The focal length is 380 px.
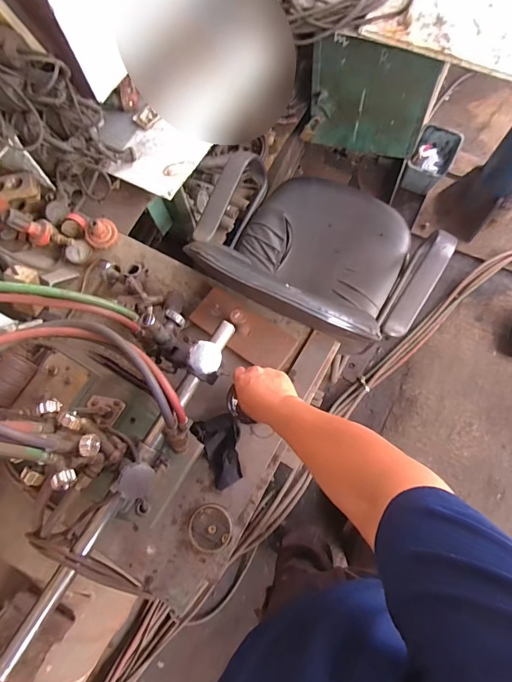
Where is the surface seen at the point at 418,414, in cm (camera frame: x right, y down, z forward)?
(60.2, 27.4, 139.7)

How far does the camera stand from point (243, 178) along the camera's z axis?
1201 millimetres

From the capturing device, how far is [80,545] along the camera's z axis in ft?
1.794

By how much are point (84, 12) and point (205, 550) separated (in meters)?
1.043

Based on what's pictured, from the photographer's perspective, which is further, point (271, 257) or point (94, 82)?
point (271, 257)

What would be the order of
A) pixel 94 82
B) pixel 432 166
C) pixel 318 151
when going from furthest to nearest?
pixel 318 151 → pixel 432 166 → pixel 94 82

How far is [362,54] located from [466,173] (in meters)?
0.698

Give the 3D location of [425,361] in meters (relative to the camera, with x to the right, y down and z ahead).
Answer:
(0.650, 0.079, 1.451)

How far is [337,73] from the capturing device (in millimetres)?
1175

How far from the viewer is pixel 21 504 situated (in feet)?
2.776

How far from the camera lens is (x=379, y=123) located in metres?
1.282

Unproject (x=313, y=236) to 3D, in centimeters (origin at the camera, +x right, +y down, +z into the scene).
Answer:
(17.1, -30.9, 111.9)

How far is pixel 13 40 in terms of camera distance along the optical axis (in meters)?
0.699

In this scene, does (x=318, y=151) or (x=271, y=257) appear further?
(x=318, y=151)

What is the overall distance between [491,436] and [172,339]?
1.274 metres

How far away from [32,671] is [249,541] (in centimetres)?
53.4

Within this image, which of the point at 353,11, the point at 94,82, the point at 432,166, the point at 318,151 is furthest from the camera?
the point at 318,151

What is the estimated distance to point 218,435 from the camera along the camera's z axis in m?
0.753

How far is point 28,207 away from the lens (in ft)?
3.010

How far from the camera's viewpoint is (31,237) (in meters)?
0.861

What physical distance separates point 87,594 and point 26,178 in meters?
0.994

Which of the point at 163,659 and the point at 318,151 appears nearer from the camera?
the point at 163,659

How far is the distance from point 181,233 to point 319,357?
0.578m
